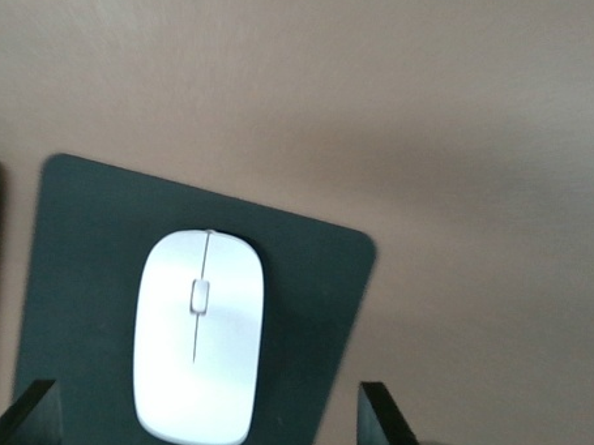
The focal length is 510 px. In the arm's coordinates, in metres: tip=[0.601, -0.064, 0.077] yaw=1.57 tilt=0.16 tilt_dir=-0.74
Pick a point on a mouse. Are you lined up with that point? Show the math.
Mouse: at (197, 337)
Going straight down, the gripper lands at: (232, 329)
Gap right in the image ≈ -0.016 m
Gap up in the image ≈ -0.004 m
Image right, in the arm's axes = (cos(yaw), sin(yaw)) = (cos(1.57), sin(1.57)) = (0.001, 1.000)
Image up, in the arm's axes = (-sin(yaw), cos(yaw)) = (-1.000, 0.001)
Move = gap right · image right + gap up · image up = -0.016 · (0.001, 1.000) + (-0.004) · (-1.000, 0.001) = (0.004, -0.016) m
New position = tip + move = (0.601, -0.064) + (0.004, -0.016) = (0.605, -0.080) m
Distance to move = √(0.004² + (-0.016)²) = 0.016 m
Lined up (within 0.02 m)? 0.016 < 0.02, so yes
